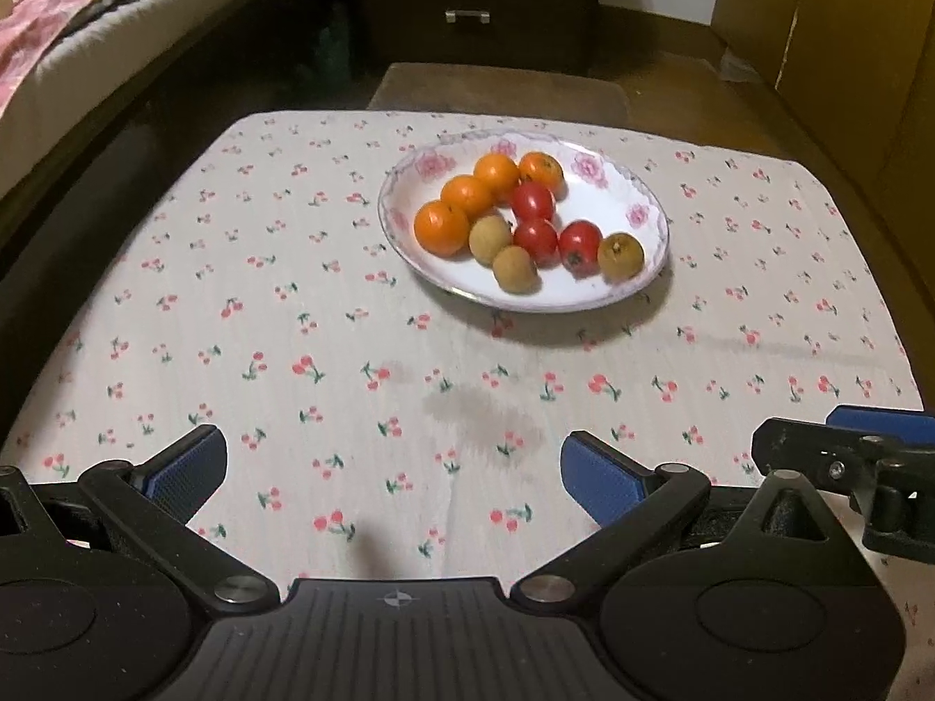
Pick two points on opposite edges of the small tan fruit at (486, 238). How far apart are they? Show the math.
Actual size: about 2.9 cm
Edge pixels: (472, 255), (504, 219)
Apparent size = sqrt((504 - 472)^2 + (255 - 219)^2) = 48 px
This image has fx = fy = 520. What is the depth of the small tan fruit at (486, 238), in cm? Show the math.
Depth = focal length * actual size / apparent size = 520 * 2.9 / 48 = 31.4 cm
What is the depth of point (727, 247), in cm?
33.0
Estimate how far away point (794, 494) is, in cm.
6.9
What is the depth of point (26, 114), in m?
0.272
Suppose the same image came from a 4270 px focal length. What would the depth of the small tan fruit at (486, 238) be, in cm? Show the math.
Depth = focal length * actual size / apparent size = 4270 * 2.9 / 48 = 258.0 cm
